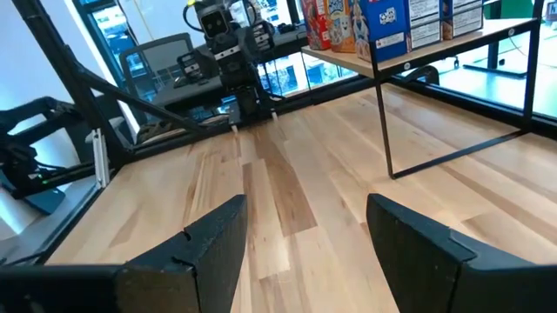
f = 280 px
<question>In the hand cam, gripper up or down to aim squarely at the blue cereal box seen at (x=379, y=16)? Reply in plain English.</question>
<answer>The gripper should go up.</answer>
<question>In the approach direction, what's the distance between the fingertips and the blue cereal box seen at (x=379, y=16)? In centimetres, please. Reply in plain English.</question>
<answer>The blue cereal box seen at (x=379, y=16) is 25.4 centimeters ahead.</answer>
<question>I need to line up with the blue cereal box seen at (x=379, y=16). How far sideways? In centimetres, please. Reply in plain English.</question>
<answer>That's 9.6 centimeters to the right.</answer>
